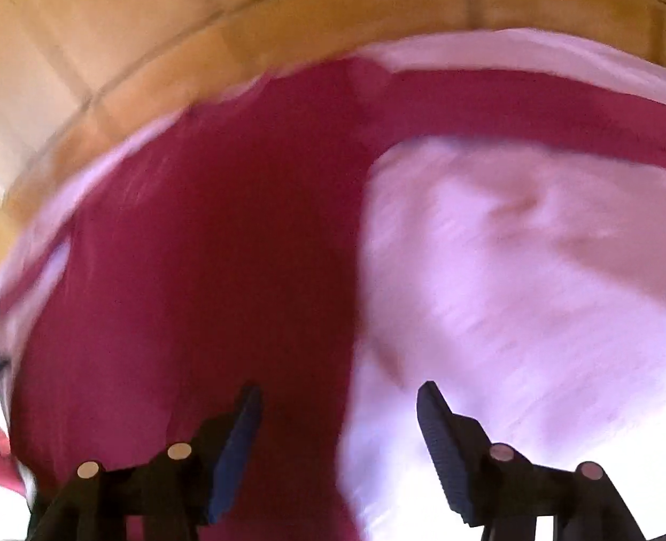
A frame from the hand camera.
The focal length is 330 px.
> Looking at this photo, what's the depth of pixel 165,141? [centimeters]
~42.2 centimeters
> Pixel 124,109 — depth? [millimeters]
~586 millimeters
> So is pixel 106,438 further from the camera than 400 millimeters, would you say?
No
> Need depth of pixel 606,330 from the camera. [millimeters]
~125 millimeters
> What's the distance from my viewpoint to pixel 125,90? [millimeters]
~543 millimeters
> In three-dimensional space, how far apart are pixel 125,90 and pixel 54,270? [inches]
~17.2 inches
